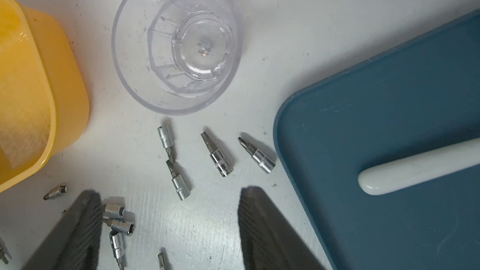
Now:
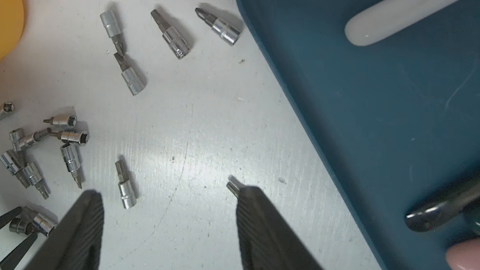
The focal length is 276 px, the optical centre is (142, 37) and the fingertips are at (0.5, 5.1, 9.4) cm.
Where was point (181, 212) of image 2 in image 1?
out of view
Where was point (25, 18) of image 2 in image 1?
[89, 116]
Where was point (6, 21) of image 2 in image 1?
[78, 121]
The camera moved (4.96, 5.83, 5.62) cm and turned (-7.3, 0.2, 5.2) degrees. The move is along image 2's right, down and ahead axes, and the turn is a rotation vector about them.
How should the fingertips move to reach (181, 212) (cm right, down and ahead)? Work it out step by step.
In image 1: out of view, so can't triangulate
Depth by eye ≈ 20.0 cm
Right of the camera ≈ 2.8 cm
Down from the camera ≈ 11.9 cm
Offset = (right, down, depth) - fingertips = (2.8, 11.9, 20.0) - (0.5, 5.1, 9.4) = (2.3, 6.8, 10.6) cm
Between the fingers? no
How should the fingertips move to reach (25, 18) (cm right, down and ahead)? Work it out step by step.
In image 1: (89, 116)
Lens distortion: small
Corrected for the turn = (89, 116) rotated by (7.3, -0.2, -5.2) degrees = (95, 84)
Parallax in x = 95 - 25 = 70 px
Pixels from centre = 95 - 142 = -47 px
Depth = (focal length · move right - pixels from centre · move ahead) / parallax = (276 · 4.96 - (-47) · 5.62) / 70 = (1368.96 - (-264.14)) / 70 = 1633.1 / 70 = 23.3 cm
Right of the camera = (x - centre x) · depth / focal length = (25 - 142) · 23.3 / 276 = -9.9 cm
Down from the camera = (y - centre y) · depth / focal length = (18 - 37) · 23.3 / 276 = -1.6 cm
Offset = (right, down, depth) - fingertips = (-9.9, -1.6, 23.3) - (0.5, 5.1, 9.4) = (-10.4, -6.7, 13.9) cm
Between the fingers? no
